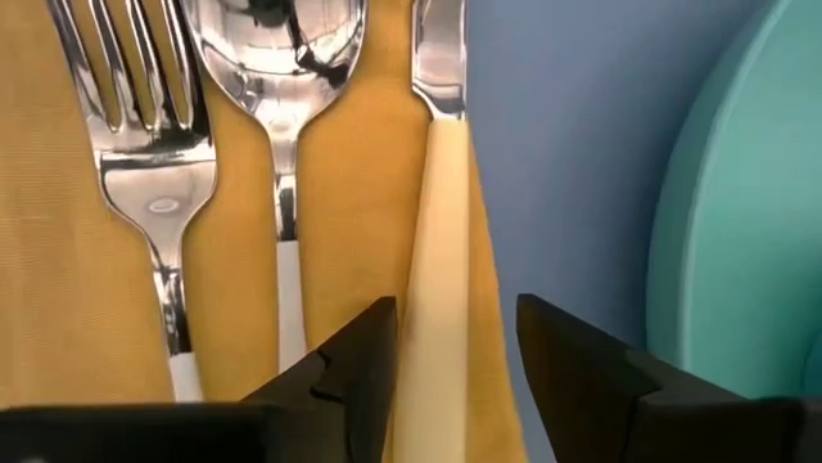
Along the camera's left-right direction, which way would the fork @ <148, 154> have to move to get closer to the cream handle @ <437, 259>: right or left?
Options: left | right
right
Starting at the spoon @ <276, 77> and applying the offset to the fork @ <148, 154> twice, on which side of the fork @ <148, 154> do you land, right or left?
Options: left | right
left
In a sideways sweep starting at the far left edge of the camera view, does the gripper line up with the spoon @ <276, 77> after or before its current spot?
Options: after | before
before
